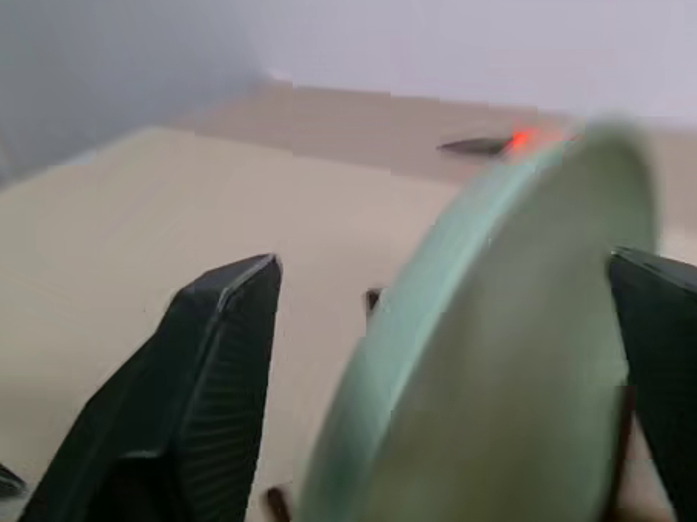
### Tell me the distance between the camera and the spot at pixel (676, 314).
2.9in

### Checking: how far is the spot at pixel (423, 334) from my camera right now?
3.6in

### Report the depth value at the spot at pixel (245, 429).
3.0in

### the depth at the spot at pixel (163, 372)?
2.6in

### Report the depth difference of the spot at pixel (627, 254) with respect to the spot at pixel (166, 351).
1.0in

